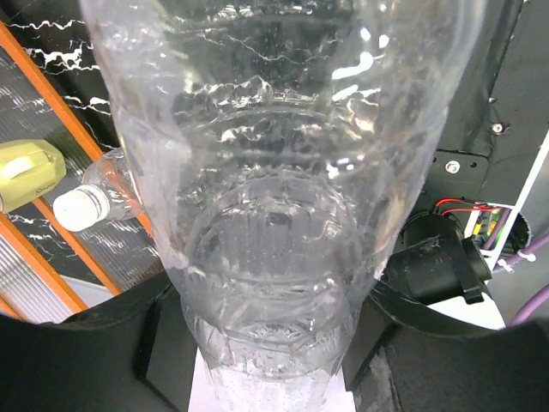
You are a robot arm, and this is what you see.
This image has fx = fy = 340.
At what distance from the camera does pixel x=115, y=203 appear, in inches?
11 inches
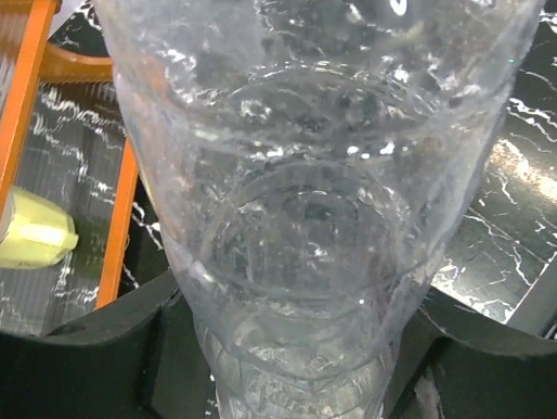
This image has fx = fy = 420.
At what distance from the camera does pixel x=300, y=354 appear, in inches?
4 inches
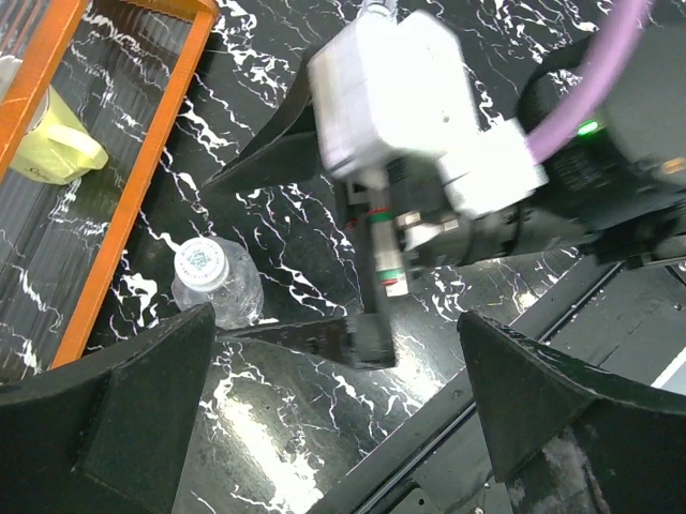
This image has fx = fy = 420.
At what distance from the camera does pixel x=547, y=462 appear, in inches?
4 inches
